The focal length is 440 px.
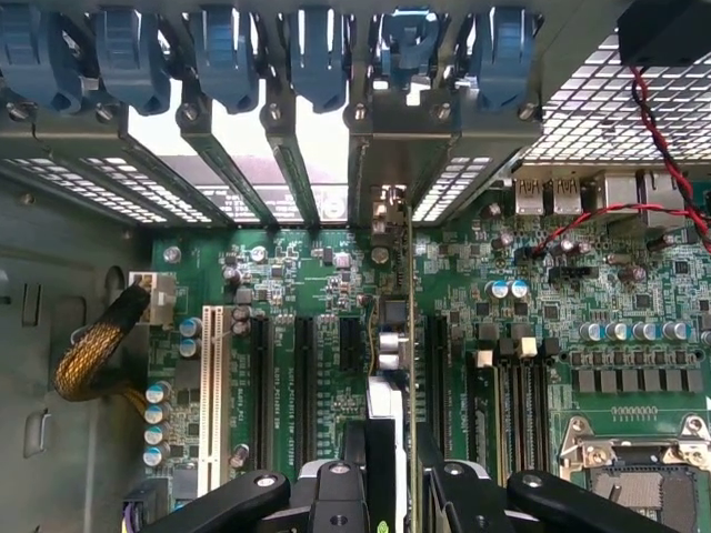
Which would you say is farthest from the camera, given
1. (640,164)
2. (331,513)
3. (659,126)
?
(640,164)

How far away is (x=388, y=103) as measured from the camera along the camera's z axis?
106 millimetres

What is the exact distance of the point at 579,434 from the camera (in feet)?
0.669

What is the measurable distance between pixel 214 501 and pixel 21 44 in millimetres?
100

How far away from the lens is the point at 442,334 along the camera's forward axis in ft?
0.671

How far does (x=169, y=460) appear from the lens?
19.9 centimetres

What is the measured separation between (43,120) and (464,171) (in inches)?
4.41

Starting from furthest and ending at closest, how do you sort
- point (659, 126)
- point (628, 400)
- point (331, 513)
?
point (628, 400) > point (659, 126) > point (331, 513)

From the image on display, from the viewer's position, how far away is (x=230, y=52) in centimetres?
9.1

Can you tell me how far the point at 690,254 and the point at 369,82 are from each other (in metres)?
0.202

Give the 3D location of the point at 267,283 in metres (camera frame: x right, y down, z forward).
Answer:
(-0.042, 0.006, 0.211)

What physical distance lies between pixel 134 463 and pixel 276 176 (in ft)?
0.495

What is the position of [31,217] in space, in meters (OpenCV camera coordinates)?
(-0.105, -0.018, 0.141)

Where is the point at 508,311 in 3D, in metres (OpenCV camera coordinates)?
(0.074, 0.019, 0.211)

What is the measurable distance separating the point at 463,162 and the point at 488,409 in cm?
12.9

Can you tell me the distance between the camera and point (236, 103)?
10.0cm

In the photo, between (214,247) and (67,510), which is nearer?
(67,510)

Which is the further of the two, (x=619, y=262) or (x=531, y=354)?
(x=619, y=262)

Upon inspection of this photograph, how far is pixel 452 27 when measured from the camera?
0.094 meters

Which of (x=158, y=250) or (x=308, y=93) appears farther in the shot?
(x=158, y=250)

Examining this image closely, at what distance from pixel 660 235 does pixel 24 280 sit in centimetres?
26.1

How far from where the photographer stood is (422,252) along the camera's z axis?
8.42 inches

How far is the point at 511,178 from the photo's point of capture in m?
0.197
